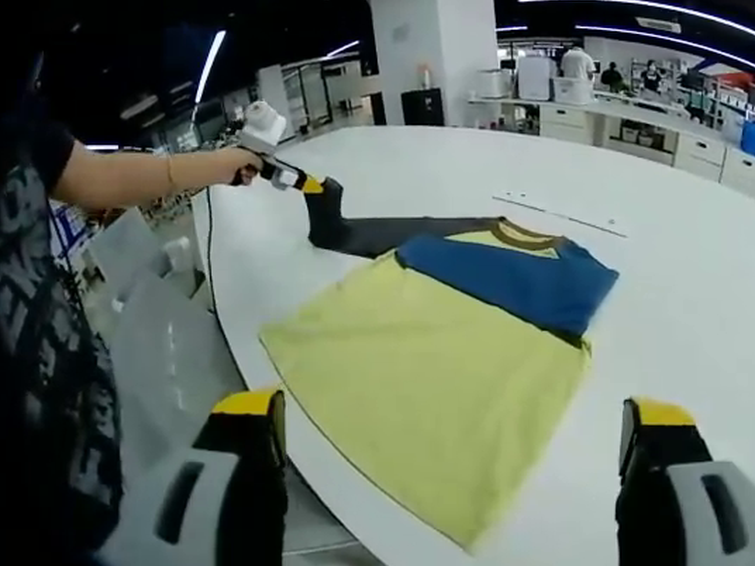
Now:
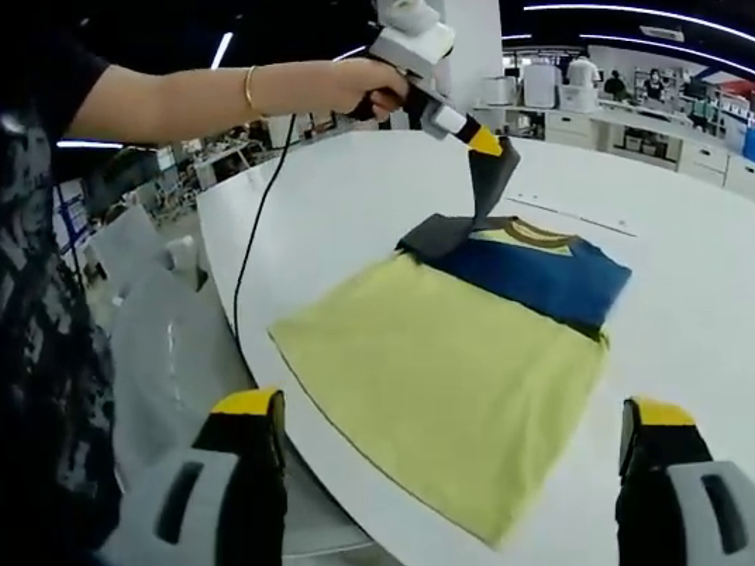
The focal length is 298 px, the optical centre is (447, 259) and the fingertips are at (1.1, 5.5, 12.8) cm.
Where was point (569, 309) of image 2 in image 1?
[552, 315]
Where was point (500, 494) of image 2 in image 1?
[474, 500]
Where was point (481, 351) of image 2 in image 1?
[462, 358]
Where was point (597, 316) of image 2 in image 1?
[580, 322]
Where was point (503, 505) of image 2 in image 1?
[477, 511]
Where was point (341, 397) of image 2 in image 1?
[327, 403]
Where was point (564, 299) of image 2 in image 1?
[547, 304]
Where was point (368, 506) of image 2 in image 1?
[351, 507]
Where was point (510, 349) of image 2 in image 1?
[492, 356]
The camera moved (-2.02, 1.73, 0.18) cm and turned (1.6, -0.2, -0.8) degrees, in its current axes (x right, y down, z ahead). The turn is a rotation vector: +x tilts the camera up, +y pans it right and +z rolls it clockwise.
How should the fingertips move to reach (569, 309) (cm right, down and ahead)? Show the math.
Same point in image 1: (552, 315)
Lens distortion: too large to triangulate
Depth by eye ≈ 32.9 cm
Right of the camera ≈ 14.4 cm
Down from the camera ≈ 5.8 cm
Offset = (right, down, depth) − fingertips = (14.4, 5.8, 32.9) − (1.1, 5.5, 12.8) = (13.3, 0.3, 20.1) cm
Between the fingers? no
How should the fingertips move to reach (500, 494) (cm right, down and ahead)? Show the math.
Same point in image 1: (474, 500)
Lens distortion: too large to triangulate
Depth by eye ≈ 17.4 cm
Right of the camera ≈ 4.1 cm
Down from the camera ≈ 18.1 cm
Offset = (right, down, depth) − fingertips = (4.1, 18.1, 17.4) − (1.1, 5.5, 12.8) = (3.0, 12.6, 4.6) cm
Between the fingers? no
